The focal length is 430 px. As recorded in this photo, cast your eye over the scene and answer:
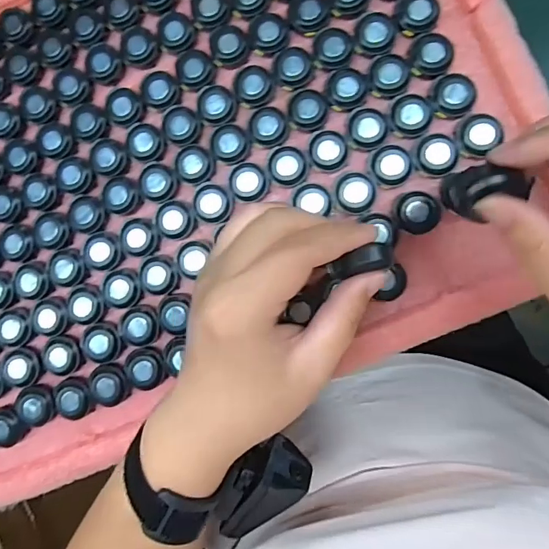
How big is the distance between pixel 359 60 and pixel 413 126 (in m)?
0.063

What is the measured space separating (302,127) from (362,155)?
0.047 m

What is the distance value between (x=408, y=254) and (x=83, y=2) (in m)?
0.312

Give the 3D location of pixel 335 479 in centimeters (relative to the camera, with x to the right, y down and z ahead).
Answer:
(4.2, 13.7, 32.2)

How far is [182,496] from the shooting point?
0.234 metres

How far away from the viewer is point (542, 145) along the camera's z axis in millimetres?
164

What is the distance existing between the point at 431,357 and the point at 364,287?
0.202 metres

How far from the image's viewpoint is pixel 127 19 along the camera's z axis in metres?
0.302

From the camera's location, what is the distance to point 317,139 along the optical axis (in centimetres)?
29.4

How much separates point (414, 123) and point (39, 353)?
12.65 inches

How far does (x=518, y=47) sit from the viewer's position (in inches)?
10.63

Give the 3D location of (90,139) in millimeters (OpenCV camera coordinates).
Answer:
(-140, -104, 316)

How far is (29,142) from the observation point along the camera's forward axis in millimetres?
324

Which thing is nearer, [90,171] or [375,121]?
[375,121]

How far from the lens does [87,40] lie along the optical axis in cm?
30.9

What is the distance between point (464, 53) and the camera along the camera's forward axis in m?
0.286

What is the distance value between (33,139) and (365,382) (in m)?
0.317

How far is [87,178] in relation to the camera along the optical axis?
0.318m

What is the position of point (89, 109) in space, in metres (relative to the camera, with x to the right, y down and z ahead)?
(-0.141, -0.126, 0.312)

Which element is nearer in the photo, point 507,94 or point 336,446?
point 507,94
